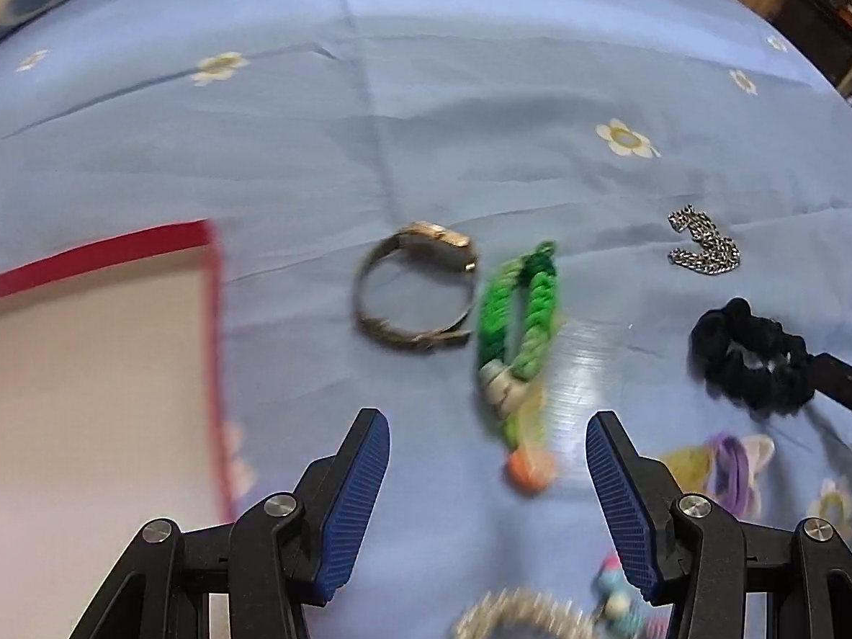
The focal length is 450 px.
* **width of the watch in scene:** 5.8 cm
